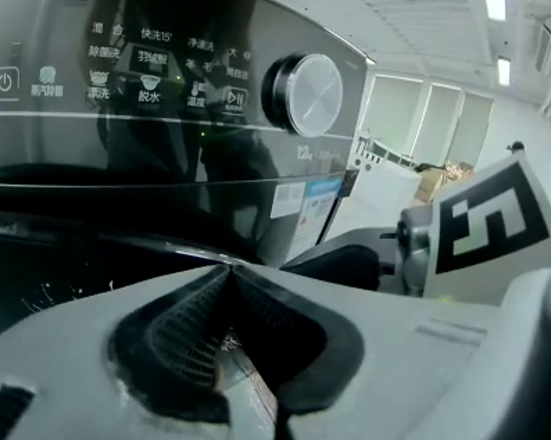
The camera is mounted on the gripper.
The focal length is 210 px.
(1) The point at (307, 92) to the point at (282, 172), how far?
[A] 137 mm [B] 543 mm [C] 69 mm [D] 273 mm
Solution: C
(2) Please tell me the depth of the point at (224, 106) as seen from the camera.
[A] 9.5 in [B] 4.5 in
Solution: B
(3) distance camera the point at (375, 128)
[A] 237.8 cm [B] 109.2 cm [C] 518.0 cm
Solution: C
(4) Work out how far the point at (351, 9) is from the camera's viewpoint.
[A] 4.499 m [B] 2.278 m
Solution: B
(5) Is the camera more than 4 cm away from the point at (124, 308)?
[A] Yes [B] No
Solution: A
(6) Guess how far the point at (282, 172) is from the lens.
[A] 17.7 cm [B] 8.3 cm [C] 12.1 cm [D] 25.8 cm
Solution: A
